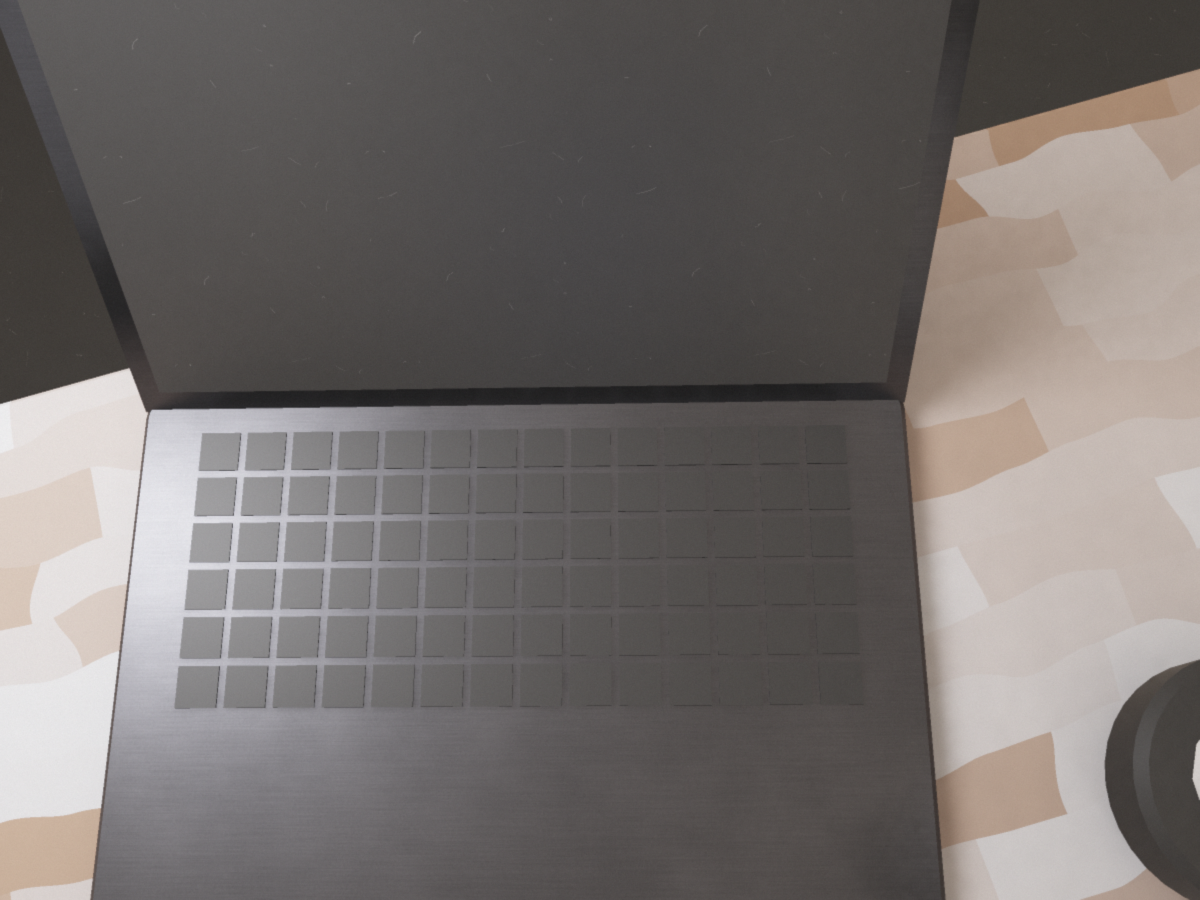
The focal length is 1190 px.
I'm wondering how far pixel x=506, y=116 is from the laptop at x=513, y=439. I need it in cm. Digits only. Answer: 13.6
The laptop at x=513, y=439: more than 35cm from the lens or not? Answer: Yes.
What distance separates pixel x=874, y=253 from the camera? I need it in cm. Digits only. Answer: 43.7
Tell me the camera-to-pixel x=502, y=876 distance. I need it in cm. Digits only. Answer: 43.5
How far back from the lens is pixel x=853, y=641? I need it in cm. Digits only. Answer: 45.5
